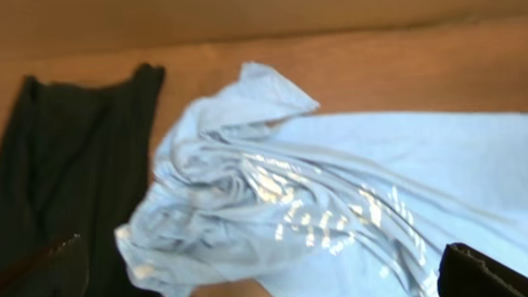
From the wrist camera view, is the fabric located at column 316, row 203 on the gripper's left side? nope
how much further forward from the jaw tips to the fabric located at column 316, row 203
Use cm. A rough figure will do. Approximately 32 cm.
